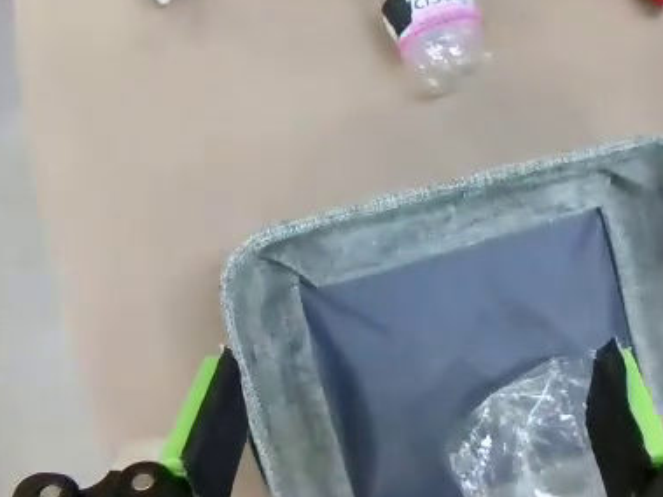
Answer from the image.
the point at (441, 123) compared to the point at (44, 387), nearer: point at (441, 123)
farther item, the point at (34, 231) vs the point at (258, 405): point at (34, 231)
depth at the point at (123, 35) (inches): 15.6
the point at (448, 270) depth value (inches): 15.3
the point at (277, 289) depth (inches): 14.6
